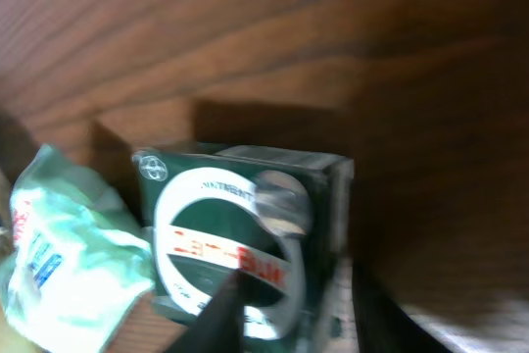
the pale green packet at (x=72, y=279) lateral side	left
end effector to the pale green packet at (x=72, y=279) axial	2.3 cm
